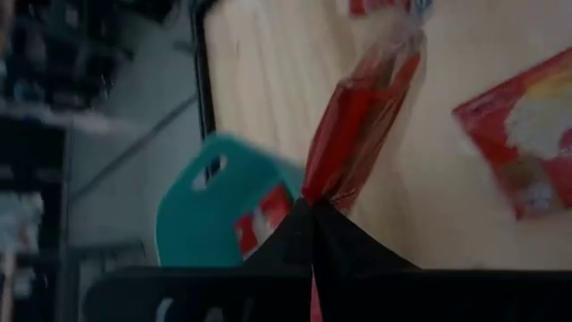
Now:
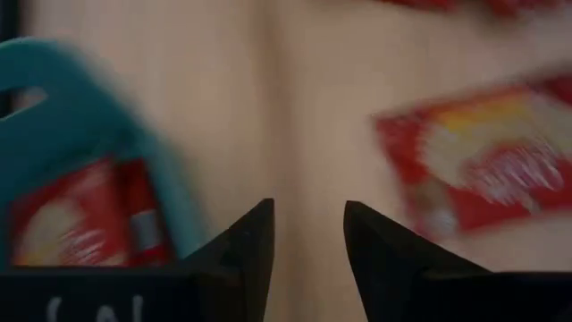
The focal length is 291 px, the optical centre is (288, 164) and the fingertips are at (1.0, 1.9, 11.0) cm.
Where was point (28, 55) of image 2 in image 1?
[221, 144]
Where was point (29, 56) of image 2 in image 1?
[221, 144]
